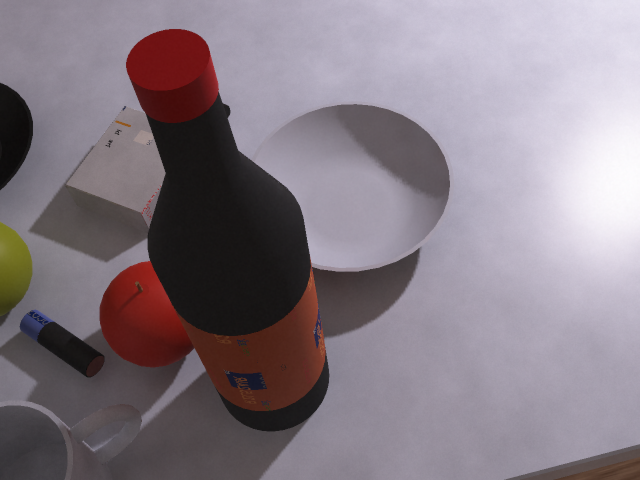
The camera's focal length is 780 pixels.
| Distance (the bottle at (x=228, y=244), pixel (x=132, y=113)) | 32.9 centimetres. |
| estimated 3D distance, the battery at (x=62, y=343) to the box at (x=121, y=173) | 13.8 centimetres. |
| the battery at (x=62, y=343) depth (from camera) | 53.5 centimetres. |
